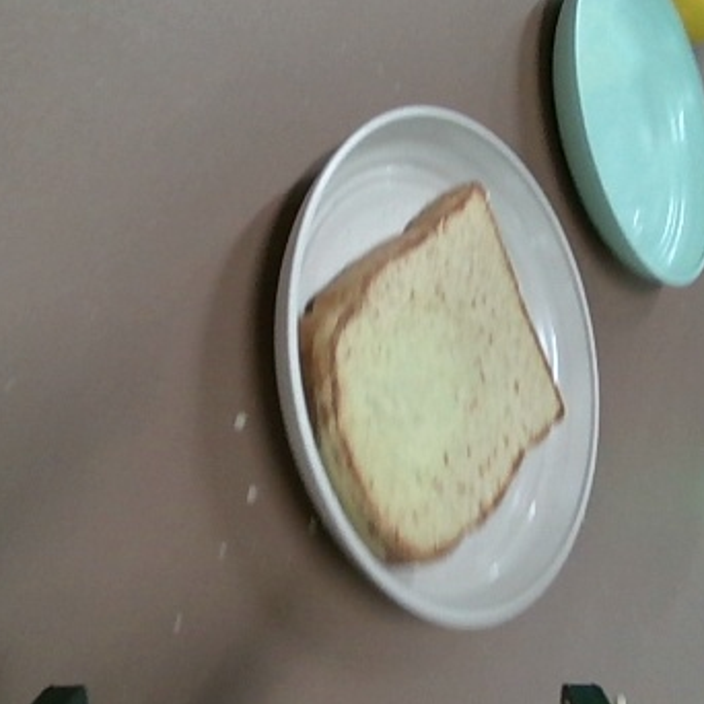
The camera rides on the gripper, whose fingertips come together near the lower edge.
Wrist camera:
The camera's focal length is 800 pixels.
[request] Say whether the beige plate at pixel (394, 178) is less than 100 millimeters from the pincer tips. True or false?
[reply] False
